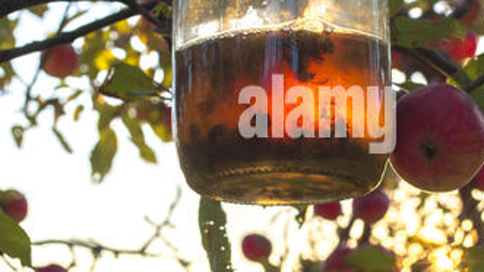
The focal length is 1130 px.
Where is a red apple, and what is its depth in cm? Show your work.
Location: (439, 138)
Opposite edges: (437, 190), (440, 85)
Size in pixels = √((440 − 437)² + (190 − 85)²) = 105 px
Actual size ≈ 5.2 cm
Depth = focal length × actual size ÷ size in pixels = 1130 × 5.2 ÷ 105 = 56.0 cm
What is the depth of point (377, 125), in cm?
53.0
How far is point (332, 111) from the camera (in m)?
0.50
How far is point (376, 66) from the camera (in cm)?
52.7
